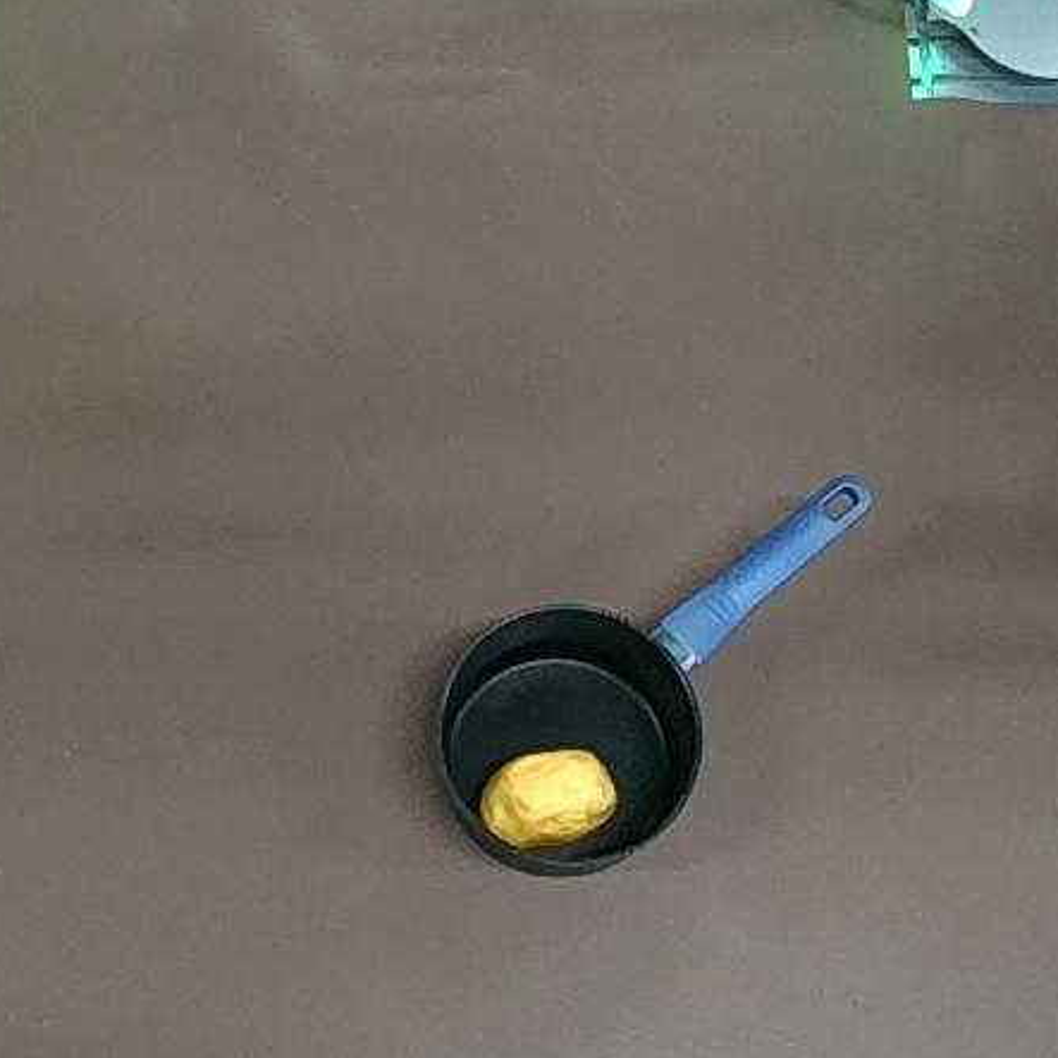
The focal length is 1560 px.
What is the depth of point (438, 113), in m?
1.229
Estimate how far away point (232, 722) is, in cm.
108.3
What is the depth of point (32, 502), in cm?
113.8
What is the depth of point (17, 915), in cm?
103.9
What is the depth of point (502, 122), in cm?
122.8
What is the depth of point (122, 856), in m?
1.052
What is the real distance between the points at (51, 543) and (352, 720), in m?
0.255
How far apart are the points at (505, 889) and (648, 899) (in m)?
0.096
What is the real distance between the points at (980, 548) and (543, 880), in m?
0.403
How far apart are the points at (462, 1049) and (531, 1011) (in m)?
0.052
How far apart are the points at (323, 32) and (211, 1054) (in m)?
0.795
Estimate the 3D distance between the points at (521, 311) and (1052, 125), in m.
0.456
